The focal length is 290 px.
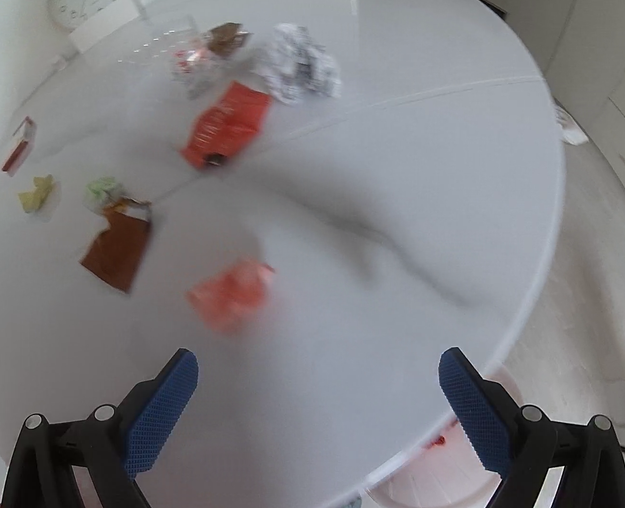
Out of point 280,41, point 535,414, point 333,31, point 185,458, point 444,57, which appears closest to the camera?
point 535,414

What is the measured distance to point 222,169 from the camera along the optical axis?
0.197 meters

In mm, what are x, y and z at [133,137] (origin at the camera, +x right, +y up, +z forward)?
(-174, 116, 232)

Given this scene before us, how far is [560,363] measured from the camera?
0.706 metres

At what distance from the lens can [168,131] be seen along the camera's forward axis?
22.4cm

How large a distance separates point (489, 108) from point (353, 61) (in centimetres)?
12.9

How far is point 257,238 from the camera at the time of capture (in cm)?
17.4

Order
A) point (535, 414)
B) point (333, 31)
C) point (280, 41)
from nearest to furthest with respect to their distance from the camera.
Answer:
point (535, 414) < point (280, 41) < point (333, 31)

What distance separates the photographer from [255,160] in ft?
0.643

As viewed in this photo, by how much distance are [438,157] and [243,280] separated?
0.148 meters

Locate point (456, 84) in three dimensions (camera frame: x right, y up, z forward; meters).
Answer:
(0.127, 0.153, 0.208)

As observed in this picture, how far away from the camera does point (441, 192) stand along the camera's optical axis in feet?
0.560

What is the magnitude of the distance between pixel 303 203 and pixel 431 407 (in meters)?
0.139

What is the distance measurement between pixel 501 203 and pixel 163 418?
21.3 cm

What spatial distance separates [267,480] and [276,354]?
0.075 m

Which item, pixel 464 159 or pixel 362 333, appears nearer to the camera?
pixel 362 333

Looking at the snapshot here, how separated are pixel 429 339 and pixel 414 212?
0.075 metres

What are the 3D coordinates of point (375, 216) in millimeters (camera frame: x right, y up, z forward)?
(37, 23, 170)

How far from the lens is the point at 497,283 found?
14.7 cm

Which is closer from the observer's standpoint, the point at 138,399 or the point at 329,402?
the point at 138,399

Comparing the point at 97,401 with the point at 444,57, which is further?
the point at 444,57

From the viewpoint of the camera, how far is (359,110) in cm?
20.3

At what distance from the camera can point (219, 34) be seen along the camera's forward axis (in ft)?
0.702
